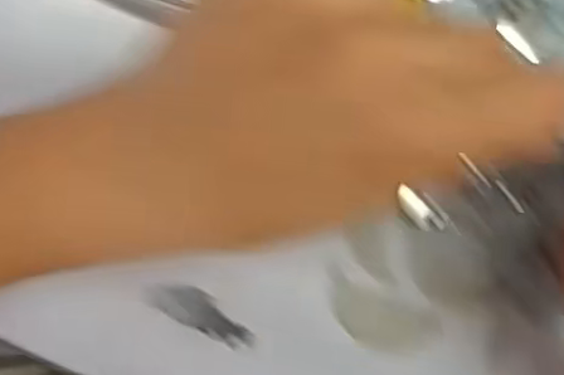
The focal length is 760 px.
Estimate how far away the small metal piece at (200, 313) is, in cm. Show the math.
Edge pixels: (154, 287), (253, 342)
Real size ≈ 4.8 cm
Apparent size = √((253 − 154)² + (342 − 287)²) = 113 px
Depth = focal length × real size / apparent size = 760 × 4.8 / 113 = 32.3 cm
